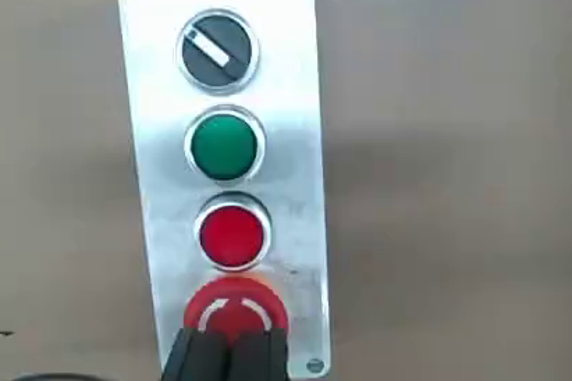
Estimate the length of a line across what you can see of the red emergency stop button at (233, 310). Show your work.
Actual size ≈ 3.6 cm
Edge pixels: (185, 310), (284, 310)
Size in pixels = 284 − 185 = 99 px
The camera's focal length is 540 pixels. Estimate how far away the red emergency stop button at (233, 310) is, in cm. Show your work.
Distance = focal length × actual size ÷ size in pixels = 540 × 3.6 ÷ 99 = 19.6 cm
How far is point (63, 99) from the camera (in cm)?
26.9
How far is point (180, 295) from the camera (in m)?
0.212
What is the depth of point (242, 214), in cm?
19.7
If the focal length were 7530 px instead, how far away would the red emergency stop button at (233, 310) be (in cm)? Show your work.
Distance = focal length × actual size ÷ size in pixels = 7530 × 3.6 ÷ 99 = 273.8 cm
